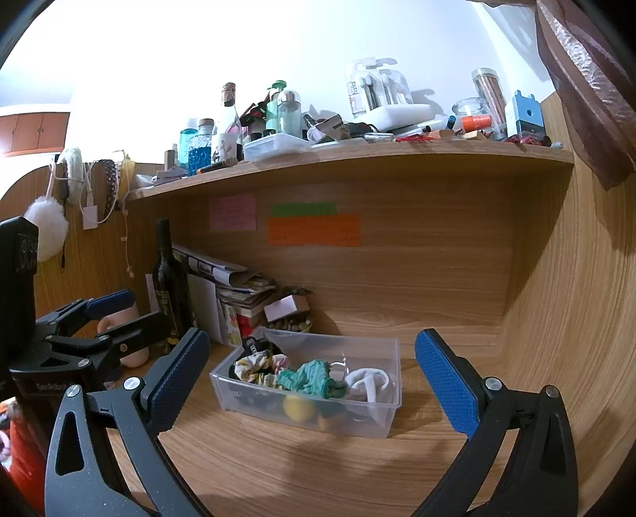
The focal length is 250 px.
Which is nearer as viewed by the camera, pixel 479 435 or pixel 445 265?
pixel 479 435

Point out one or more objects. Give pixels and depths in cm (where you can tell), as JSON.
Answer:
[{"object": "white cloth", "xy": [370, 383], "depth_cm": 26.9}, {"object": "patterned scrunchie", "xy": [258, 367], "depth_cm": 31.9}, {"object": "green cloth", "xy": [309, 378], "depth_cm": 29.2}, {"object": "clear plastic bin", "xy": [391, 381]}, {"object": "dark wine bottle", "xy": [171, 286], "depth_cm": 39.2}, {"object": "yellow ball", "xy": [297, 410], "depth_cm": 27.1}]

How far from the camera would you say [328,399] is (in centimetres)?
25.4

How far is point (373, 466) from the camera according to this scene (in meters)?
0.210

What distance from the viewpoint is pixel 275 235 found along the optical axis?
53.0cm

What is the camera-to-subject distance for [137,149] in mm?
669

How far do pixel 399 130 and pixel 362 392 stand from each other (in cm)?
32.3

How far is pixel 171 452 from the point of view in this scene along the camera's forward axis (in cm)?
21.1

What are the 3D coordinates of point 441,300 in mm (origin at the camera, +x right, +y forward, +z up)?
(251, 432, -72)

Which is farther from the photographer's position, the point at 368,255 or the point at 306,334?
the point at 368,255

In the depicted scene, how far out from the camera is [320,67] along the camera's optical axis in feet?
1.365

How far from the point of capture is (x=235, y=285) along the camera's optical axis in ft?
1.538

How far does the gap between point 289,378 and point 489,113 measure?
46.4 cm

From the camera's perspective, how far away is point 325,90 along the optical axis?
1.396 feet

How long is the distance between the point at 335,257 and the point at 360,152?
11.06 inches

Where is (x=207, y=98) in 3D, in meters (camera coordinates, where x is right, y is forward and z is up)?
(-0.297, 0.528, 0.463)

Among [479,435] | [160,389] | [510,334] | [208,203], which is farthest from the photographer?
[208,203]

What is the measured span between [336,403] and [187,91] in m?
0.861
